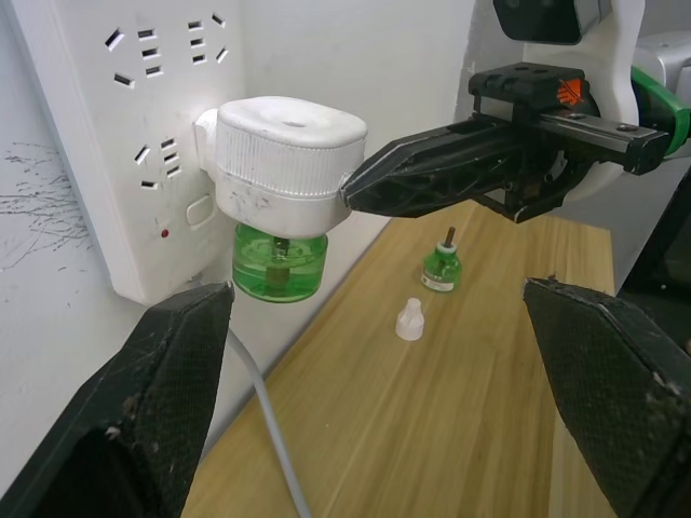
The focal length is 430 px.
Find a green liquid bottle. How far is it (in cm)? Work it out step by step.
Position in the image: (279, 270)
Edge pixels: (234, 260), (321, 272)
Size in the image = sqrt((321 - 234)**2 + (272 - 260)**2) = 88 px
Real size ~ 3.9 cm
Depth = focal length * real size / size in the image = 430 * 3.9 / 88 = 19.1 cm
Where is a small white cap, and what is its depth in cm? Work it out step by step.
Position in the image: (411, 321)
Edge pixels: (410, 298), (410, 340)
Size in the image = 340 - 298 = 42 px
Real size ~ 4.0 cm
Depth = focal length * real size / size in the image = 430 * 4.0 / 42 = 41.0 cm
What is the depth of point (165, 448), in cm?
6.5
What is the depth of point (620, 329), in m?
0.070
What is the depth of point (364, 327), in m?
0.414
